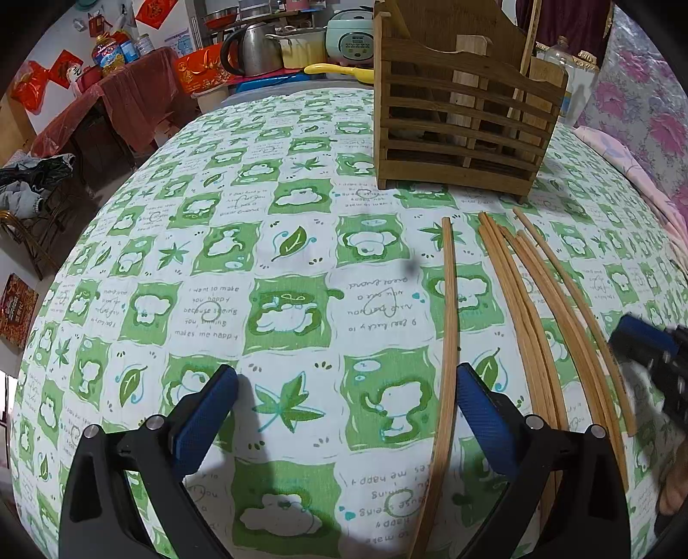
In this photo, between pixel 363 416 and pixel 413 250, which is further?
pixel 413 250

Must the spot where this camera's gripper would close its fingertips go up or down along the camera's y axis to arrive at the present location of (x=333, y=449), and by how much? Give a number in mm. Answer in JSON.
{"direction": "down", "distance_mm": 29}

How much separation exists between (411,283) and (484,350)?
0.054 metres

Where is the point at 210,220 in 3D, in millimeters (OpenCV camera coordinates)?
(-102, -55, 177)

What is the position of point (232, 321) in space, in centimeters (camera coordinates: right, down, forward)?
(-5.9, 1.5, 12.9)

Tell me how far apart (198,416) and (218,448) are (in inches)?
1.31

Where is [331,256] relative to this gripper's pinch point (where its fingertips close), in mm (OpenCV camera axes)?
(-8, -56, 23)

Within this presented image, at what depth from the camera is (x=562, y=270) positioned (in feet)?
0.480

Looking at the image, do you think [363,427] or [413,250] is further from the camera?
[413,250]

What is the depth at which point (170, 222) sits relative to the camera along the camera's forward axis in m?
0.181

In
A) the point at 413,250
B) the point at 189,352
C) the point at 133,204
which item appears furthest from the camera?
the point at 133,204

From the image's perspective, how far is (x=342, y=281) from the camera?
0.142 metres

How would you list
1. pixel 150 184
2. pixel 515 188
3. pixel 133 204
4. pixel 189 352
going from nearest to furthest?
1. pixel 189 352
2. pixel 515 188
3. pixel 133 204
4. pixel 150 184

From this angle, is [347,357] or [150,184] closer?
[347,357]

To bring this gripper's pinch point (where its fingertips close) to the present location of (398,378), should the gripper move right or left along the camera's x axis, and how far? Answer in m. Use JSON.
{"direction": "right", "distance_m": 0.024}

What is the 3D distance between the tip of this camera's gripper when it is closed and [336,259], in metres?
0.058

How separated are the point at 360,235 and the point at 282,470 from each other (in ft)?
0.446

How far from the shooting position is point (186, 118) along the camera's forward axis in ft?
4.741

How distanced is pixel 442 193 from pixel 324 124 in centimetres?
18.6

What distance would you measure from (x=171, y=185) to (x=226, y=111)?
0.306 m

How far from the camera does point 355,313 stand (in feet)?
0.431

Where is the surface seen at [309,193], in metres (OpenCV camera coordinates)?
(-0.027, -0.076, 0.190)

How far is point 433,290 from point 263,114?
0.383 meters

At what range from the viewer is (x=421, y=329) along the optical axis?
0.126 m

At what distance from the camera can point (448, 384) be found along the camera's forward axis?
0.109m

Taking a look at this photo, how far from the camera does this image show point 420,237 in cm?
16.3

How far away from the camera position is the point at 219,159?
0.242 m
